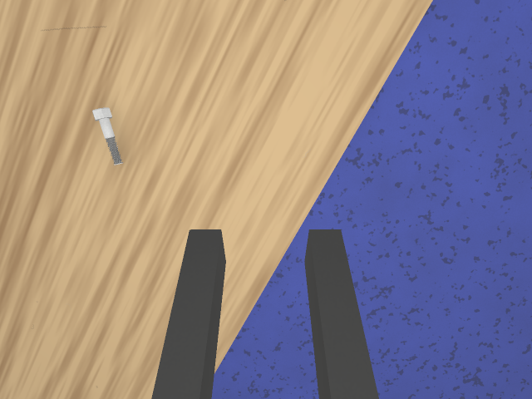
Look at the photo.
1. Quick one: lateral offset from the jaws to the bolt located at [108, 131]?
Left by 9.4 centimeters
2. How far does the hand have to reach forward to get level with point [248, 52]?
Roughly 12.2 centimeters
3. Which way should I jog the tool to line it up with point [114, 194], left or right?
Left
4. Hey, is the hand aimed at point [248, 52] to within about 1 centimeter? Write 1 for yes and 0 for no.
0
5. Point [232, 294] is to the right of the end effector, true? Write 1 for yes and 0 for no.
0
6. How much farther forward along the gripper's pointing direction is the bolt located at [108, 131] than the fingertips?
Roughly 9.5 centimeters
